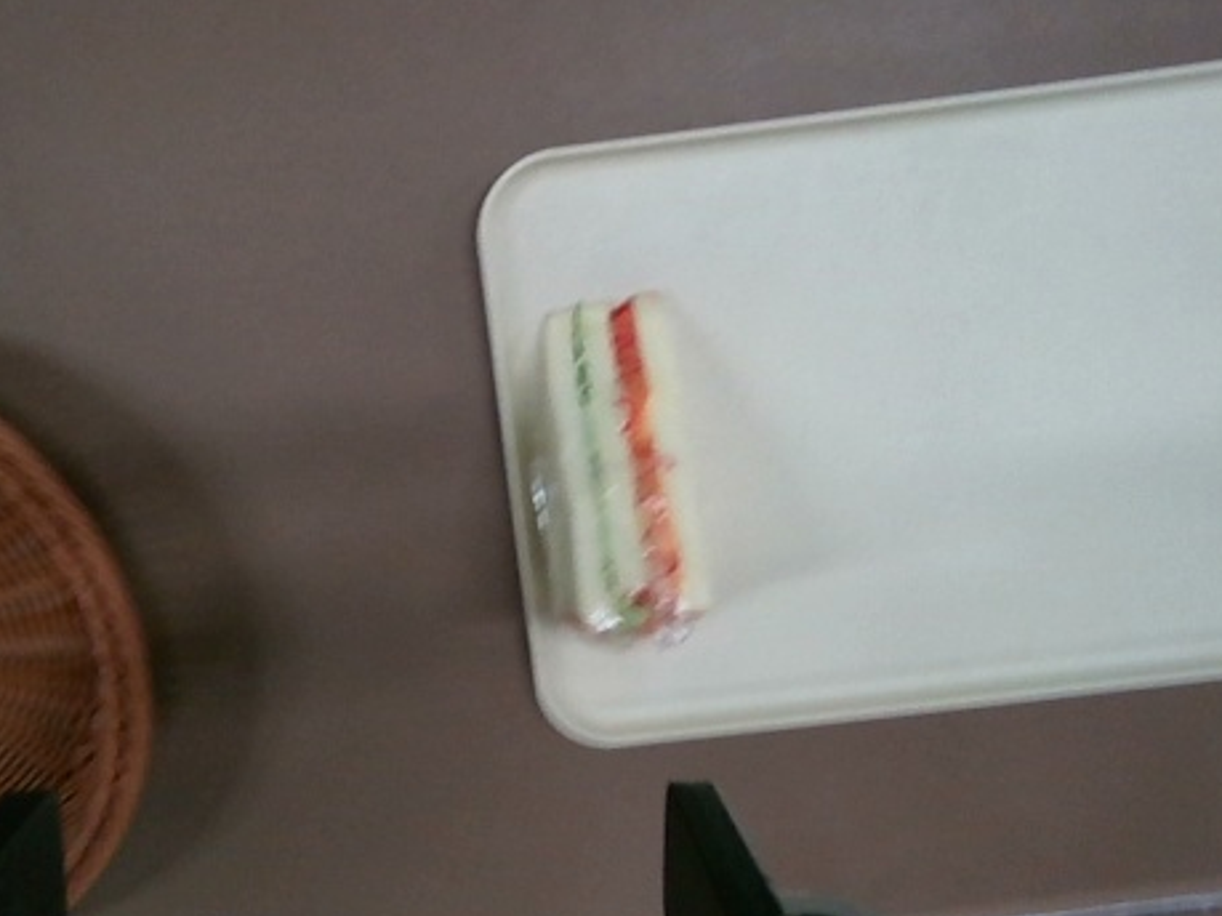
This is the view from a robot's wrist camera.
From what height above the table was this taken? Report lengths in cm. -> 45.3 cm
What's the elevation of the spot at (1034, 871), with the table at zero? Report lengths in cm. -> 0.0 cm
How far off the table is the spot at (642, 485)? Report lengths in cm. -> 7.0 cm
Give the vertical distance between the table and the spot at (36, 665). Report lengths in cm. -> 1.5 cm
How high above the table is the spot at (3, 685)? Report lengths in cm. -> 1.5 cm
